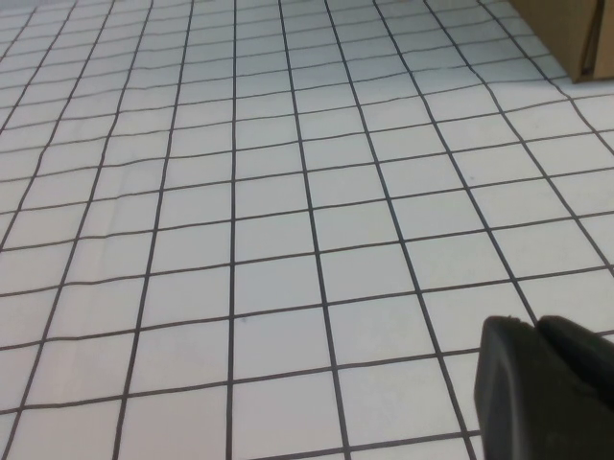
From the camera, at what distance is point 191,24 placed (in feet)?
1.71

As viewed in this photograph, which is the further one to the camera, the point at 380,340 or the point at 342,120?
the point at 342,120

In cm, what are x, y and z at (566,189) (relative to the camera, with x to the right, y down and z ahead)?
(13.7, -2.5, 30.2)

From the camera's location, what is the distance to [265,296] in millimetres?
264

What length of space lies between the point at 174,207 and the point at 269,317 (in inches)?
3.98

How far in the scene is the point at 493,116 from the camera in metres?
0.36

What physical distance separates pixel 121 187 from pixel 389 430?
0.697 feet

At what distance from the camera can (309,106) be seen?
391mm

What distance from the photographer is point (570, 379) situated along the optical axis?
0.291ft

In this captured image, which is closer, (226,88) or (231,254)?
(231,254)

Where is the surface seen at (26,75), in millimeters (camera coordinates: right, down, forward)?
(-220, -131, 471)

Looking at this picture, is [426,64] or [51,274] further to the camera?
[426,64]

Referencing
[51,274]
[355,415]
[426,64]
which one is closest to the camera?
[355,415]

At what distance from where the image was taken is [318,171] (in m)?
0.33

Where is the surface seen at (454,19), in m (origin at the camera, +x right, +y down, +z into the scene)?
(0.126, -0.179, 0.480)

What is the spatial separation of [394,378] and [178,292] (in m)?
0.11

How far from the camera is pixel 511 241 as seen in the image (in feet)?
0.91

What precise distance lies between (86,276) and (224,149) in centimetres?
12.1

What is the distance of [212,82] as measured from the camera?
0.43 meters

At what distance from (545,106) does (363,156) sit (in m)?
0.12

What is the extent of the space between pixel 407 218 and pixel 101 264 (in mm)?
155

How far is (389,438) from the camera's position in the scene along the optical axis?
20.8 cm

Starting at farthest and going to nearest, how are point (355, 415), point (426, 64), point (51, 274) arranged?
1. point (426, 64)
2. point (51, 274)
3. point (355, 415)
